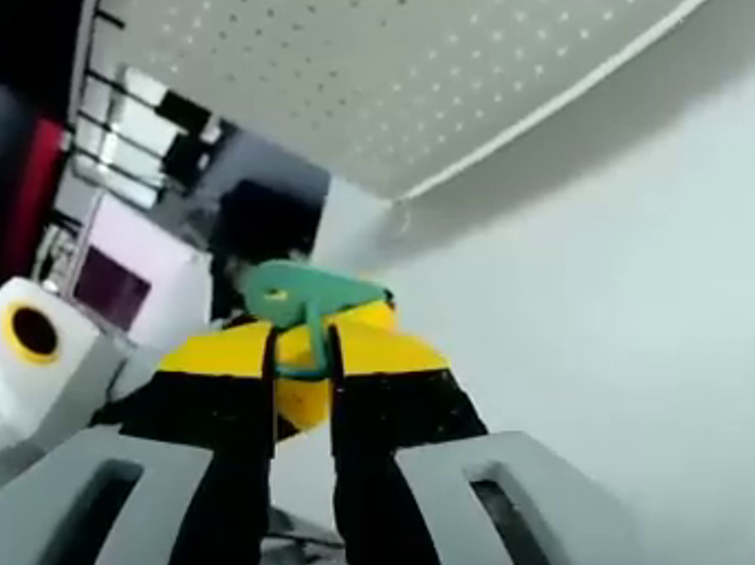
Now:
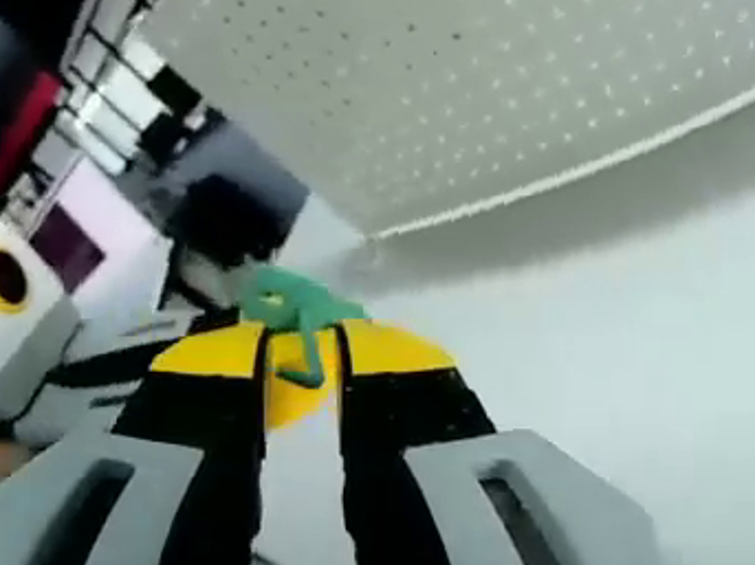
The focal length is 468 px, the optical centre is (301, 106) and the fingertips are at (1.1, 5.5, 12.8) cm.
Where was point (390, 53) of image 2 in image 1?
[361, 14]
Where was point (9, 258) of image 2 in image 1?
[33, 311]
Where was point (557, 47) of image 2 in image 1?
out of view
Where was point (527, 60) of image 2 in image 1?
out of view
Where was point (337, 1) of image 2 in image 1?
out of view
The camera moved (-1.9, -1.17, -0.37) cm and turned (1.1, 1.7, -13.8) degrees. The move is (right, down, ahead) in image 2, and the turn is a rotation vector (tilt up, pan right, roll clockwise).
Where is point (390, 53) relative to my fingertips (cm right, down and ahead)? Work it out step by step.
Match in image 1: (361, 14)
Lens distortion: small
With the camera's turn undone = (361, 14) rotated by (-1.1, -1.7, 13.8) degrees = (366, 39)
Disparity in x = 366 - 390 = -24 px
Pixels from centre = 366 - 301 = 65 px
Depth = (focal length * move right - pixels from centre * move ahead) / disparity = (468 * (-1.9) - 65 * (-0.37)) / (-24) = (-889.2 - (-24.05)) / (-24) = -865.15 / (-24) = 36.0 cm
Right of the camera ≈ 7.0 cm
Down from the camera ≈ -4.2 cm
Offset = (right, down, depth) - fingertips = (7.0, -4.2, 36.0) - (1.1, 5.5, 12.8) = (5.9, -9.7, 23.2) cm
If I closed now, would that point be between the fingertips? no
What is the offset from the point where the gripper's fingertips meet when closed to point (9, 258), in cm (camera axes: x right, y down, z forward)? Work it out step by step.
Match in image 1: (33, 311)
Lens distortion: too large to triangulate
Estimated depth ≈ 14.8 cm
Right of the camera ≈ -11.2 cm
Down from the camera ≈ 5.8 cm
Offset = (right, down, depth) - fingertips = (-11.2, 5.8, 14.8) - (1.1, 5.5, 12.8) = (-12.3, 0.3, 2.0) cm
If I closed now, would that point be between the fingertips? no
